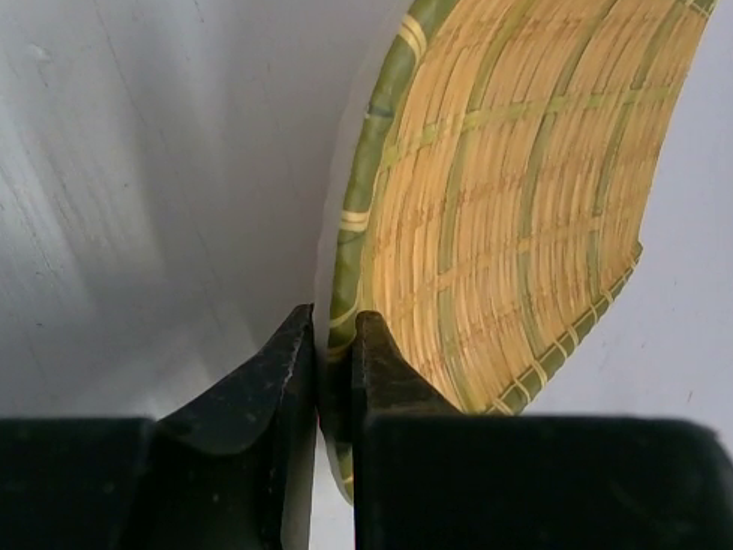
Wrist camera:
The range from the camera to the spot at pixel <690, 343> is 18 inches.
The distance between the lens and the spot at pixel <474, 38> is 7 inches.
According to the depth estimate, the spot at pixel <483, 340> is 8 inches from the camera.
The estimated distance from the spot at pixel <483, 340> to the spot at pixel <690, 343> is 13 inches.
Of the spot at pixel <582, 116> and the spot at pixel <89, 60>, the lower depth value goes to the spot at pixel <89, 60>.
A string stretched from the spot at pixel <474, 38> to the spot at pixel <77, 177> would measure 5 inches.
